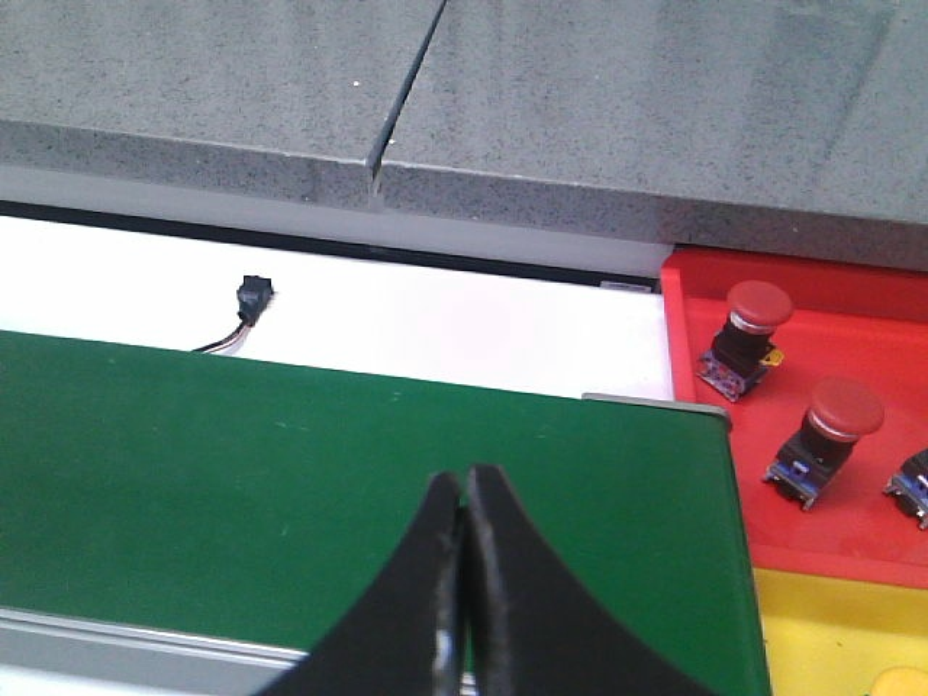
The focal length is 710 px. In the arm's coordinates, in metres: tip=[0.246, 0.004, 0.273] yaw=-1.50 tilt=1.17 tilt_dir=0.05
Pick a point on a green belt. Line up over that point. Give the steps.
Green belt: at (290, 463)
Spot straight below the gripper: below the image
Gap right in the image ≈ -0.080 m
Gap up in the image ≈ 0.148 m
Image right, in the arm's axes = (cos(yaw), sin(yaw)) = (cos(-1.50), sin(-1.50)) = (0.071, -0.997)
Image up, in the arm's axes = (-sin(yaw), cos(yaw)) = (0.997, 0.071)
Move = gap right * image right + gap up * image up = -0.080 * (0.071, -0.997) + 0.148 * (0.997, 0.071) = (0.142, 0.090) m
Target = tip + move = (0.246, 0.004) + (0.142, 0.090) = (0.388, 0.094) m
Length of the move = sqrt(0.142^2 + 0.090^2) = 0.168 m
Lined up already (within 0.02 m)? 0.168 >= 0.02, so no
